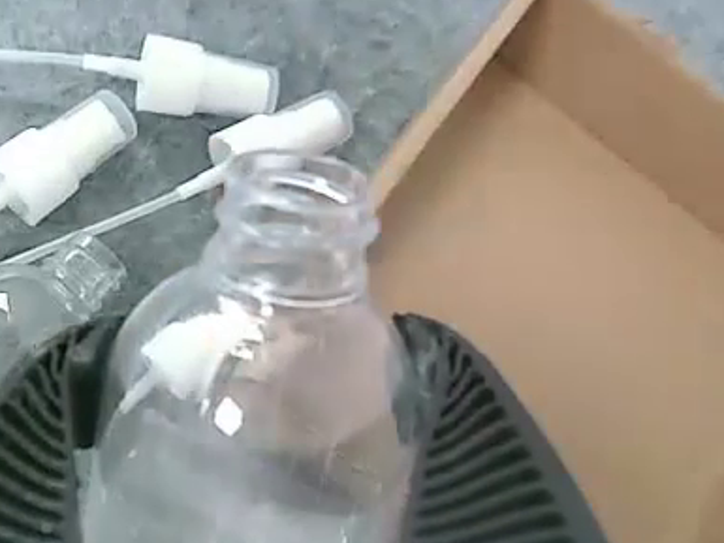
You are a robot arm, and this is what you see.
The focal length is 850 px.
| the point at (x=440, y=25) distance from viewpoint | 11.3 in |
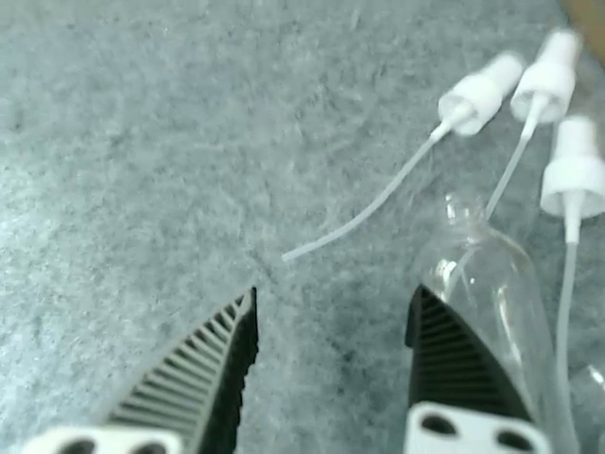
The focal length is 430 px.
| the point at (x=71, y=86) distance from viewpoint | 10.7 in |
